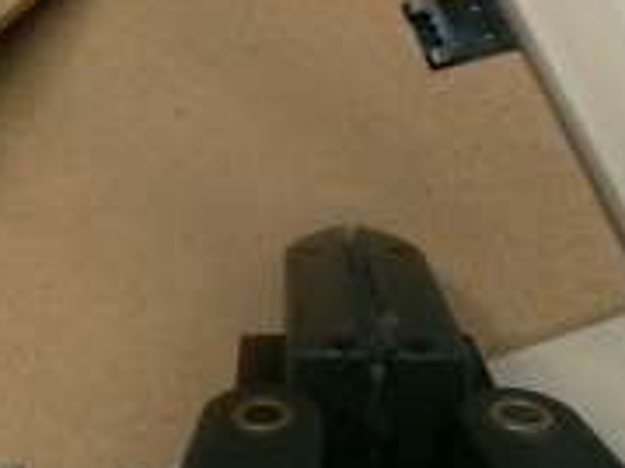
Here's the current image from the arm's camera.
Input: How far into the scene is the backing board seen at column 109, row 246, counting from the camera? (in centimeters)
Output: 13 cm
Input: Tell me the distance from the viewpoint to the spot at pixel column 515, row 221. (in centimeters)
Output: 14 cm
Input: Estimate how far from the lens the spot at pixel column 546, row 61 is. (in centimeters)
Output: 15 cm
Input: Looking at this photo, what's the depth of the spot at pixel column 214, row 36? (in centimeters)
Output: 16 cm
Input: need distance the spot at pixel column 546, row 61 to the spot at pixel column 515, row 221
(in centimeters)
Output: 4 cm
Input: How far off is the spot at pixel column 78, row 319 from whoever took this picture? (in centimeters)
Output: 13 cm
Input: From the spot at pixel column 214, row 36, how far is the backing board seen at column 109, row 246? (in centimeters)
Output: 6 cm
